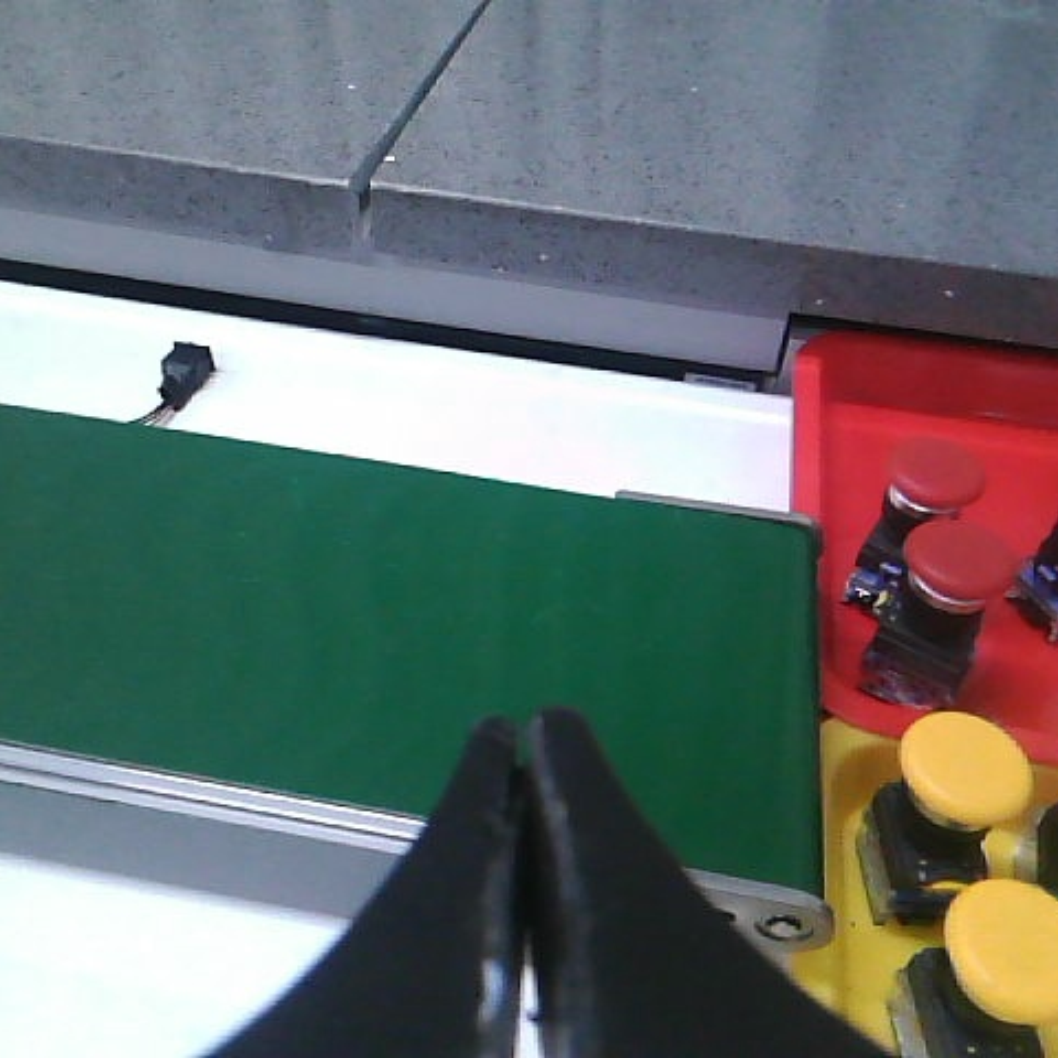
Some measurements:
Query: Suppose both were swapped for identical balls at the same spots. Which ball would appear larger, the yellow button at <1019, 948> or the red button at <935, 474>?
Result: the yellow button
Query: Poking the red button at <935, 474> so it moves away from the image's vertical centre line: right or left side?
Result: left
